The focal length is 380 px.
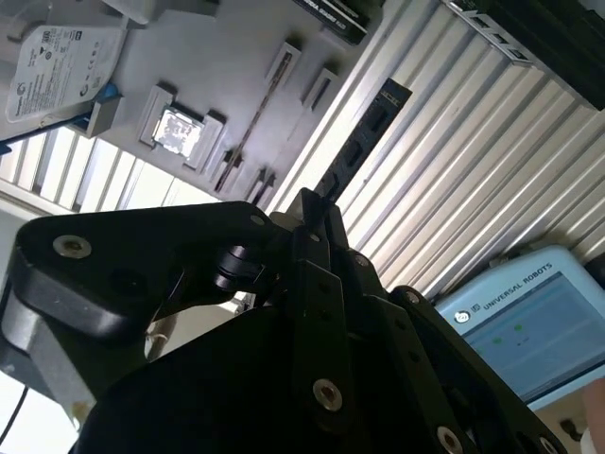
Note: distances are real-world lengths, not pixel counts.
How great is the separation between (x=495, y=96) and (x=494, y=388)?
0.31 m

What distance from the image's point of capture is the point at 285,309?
0.09 m

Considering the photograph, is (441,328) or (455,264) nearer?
(441,328)

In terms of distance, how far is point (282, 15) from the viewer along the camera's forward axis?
290 millimetres

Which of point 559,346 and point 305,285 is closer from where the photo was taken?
point 305,285

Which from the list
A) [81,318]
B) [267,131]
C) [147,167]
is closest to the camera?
[81,318]

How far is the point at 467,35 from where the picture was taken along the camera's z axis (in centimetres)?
30.3

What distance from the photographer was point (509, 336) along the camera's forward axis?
0.42 metres

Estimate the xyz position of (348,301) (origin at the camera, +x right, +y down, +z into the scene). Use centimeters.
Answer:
(1.3, 2.1, 10.7)

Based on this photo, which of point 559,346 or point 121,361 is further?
point 559,346

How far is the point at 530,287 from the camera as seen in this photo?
0.39 metres

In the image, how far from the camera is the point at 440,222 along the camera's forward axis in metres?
0.39

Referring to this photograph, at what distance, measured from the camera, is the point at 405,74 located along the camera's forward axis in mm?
318

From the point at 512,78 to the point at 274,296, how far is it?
0.32 meters

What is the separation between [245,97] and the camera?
0.32 metres

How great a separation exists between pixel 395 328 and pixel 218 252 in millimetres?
50

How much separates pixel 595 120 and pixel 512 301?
0.19 m

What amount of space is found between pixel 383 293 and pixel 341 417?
55mm

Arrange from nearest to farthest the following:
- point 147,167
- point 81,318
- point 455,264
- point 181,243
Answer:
point 81,318 → point 181,243 → point 147,167 → point 455,264

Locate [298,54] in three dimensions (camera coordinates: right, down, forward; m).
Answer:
(-0.003, -0.133, 0.287)

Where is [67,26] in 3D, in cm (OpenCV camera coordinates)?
(-14.0, -12.0, 22.0)

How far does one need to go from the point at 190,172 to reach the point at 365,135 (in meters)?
0.25

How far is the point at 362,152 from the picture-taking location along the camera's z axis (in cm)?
13.7
